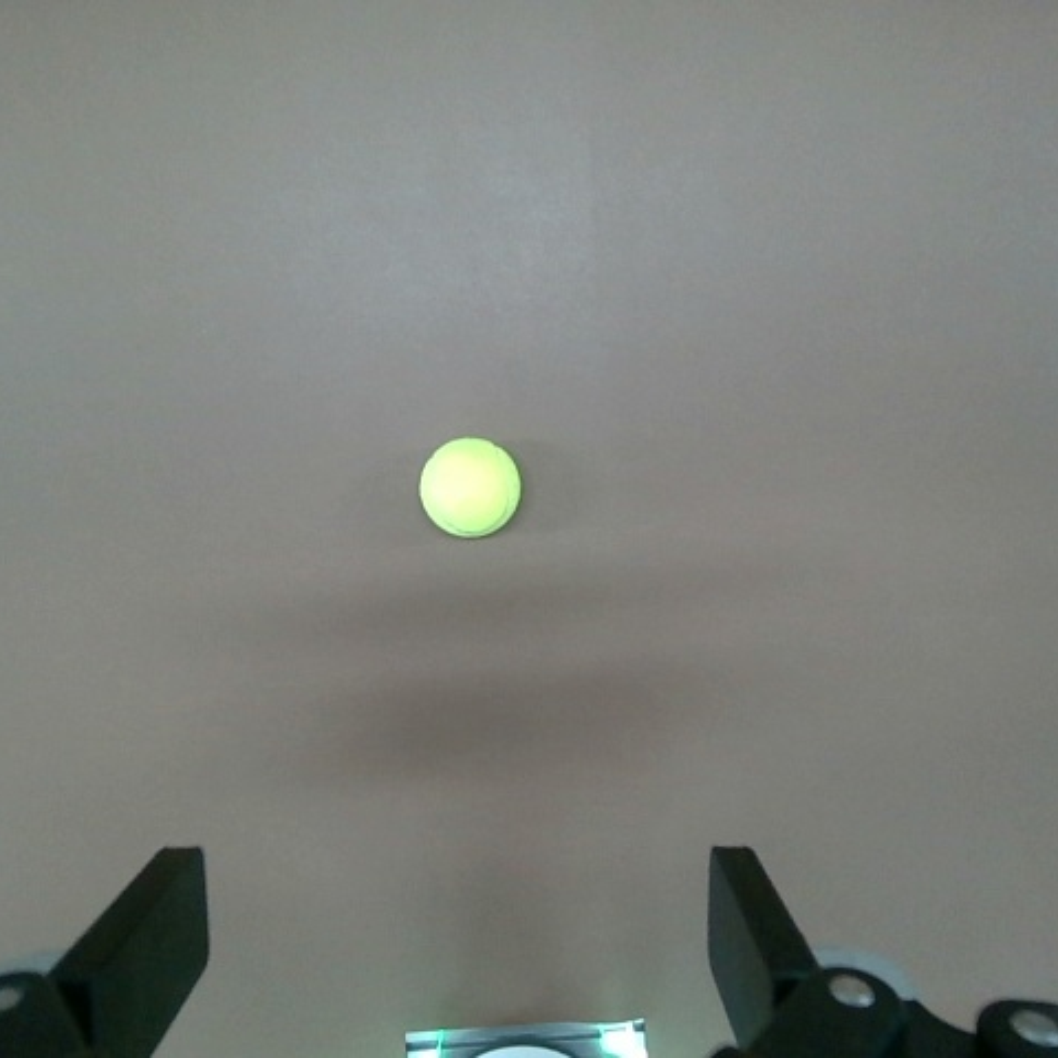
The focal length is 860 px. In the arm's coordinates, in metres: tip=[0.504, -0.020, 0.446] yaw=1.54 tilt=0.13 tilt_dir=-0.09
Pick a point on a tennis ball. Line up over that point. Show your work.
Tennis ball: pixel (468, 488)
Going straight down, the gripper lands at: (502, 500)
Offset right in the image ≈ -0.021 m
Offset up in the image ≈ 0.010 m
Image right, in the arm's axes = (cos(yaw), sin(yaw)) = (cos(1.54), sin(1.54)) = (0.031, 1.000)
Image up, in the arm's axes = (-sin(yaw), cos(yaw)) = (-1.000, 0.031)
Move = offset right * image right + offset up * image up = -0.021 * (0.031, 1.000) + 0.010 * (-1.000, 0.031) = (-0.011, -0.021) m
New position = tip + move = (0.504, -0.020) + (-0.011, -0.021) = (0.493, -0.041) m
Distance to move = sqrt((-0.011)^2 + (-0.021)^2) = 0.024 m
Already lined up (within 0.02 m)? 0.024 >= 0.02, so no
